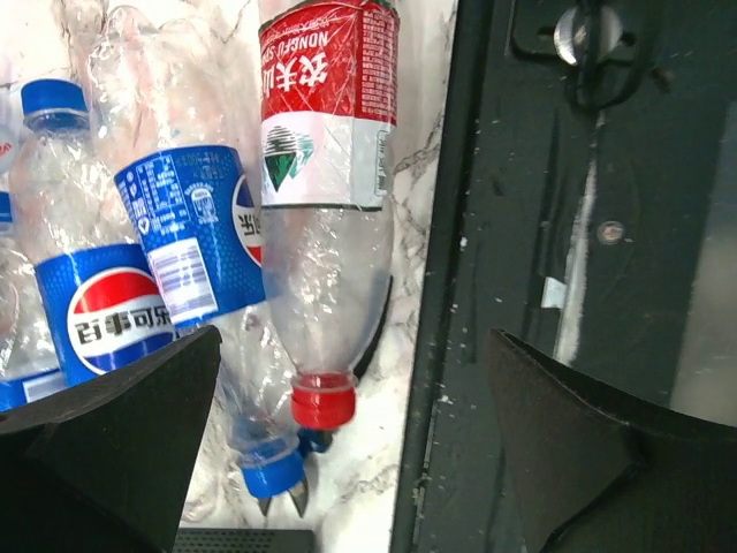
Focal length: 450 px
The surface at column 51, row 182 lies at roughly 21.8 centimetres from the camera.
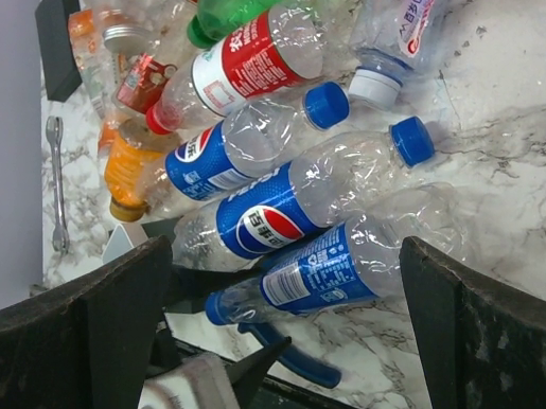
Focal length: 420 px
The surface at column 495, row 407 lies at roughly 7.5 centimetres from the camera.
